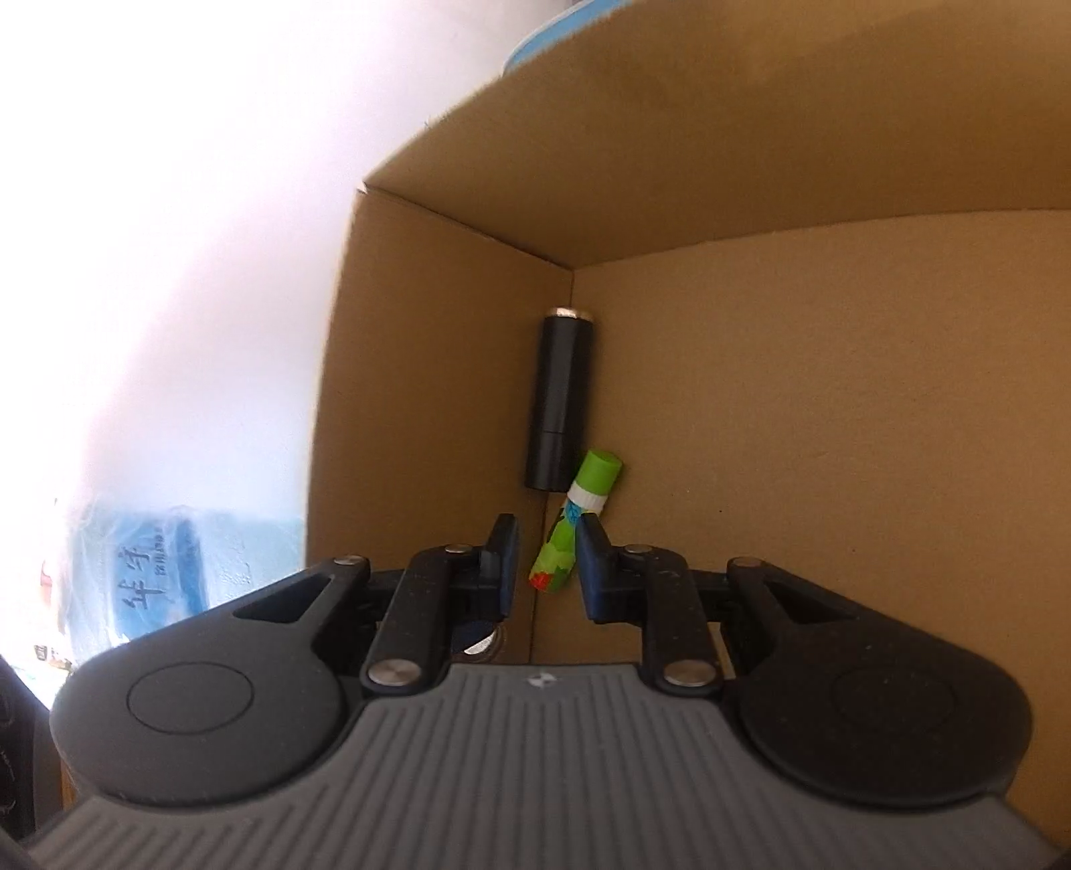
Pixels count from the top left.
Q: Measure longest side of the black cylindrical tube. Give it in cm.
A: 8.0 centimeters
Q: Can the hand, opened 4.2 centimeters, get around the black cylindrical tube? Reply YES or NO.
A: YES
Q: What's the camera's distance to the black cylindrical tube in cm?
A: 21.7 centimeters
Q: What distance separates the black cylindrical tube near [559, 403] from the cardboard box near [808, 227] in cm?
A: 12.6 centimeters
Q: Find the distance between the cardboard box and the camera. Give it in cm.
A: 15.9 centimeters
